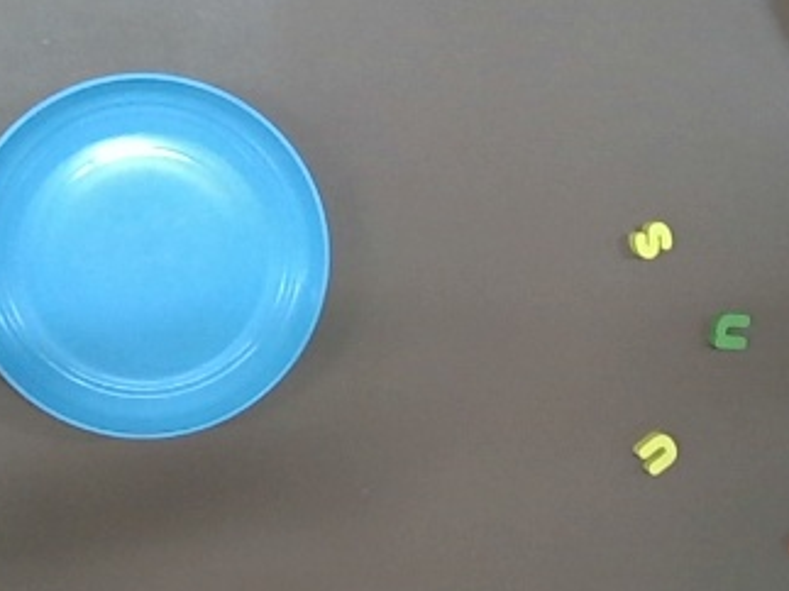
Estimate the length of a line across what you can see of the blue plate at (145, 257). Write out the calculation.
True size: about 19.8 cm
Edges: (61, 421), (225, 93)
Apparent size = sqrt((225 - 61)^2 + (421 - 93)^2) = 367 px
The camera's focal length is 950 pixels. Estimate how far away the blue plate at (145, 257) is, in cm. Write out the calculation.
Distance = focal length * true size / apparent size = 950 * 19.8 / 367 = 51.3 cm
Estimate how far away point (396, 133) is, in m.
0.55
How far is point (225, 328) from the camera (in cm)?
54.0
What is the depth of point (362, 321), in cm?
56.5
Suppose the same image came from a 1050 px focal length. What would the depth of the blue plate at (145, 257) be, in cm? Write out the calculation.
Distance = focal length * true size / apparent size = 1050 * 19.8 / 367 = 56.6 cm
